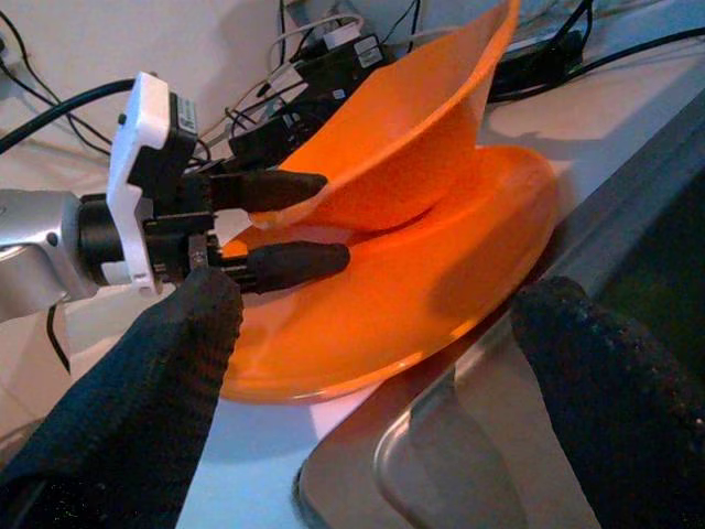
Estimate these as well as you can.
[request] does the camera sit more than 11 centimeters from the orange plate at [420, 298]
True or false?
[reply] true
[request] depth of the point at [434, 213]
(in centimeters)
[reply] approximately 26.3 centimeters
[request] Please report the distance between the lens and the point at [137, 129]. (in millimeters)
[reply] approximately 182 millimeters
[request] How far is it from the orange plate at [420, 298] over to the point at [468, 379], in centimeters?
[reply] approximately 5.7 centimeters
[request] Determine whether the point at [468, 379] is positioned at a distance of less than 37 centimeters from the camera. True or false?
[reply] true
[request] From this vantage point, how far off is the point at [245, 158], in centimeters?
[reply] approximately 51.4 centimeters
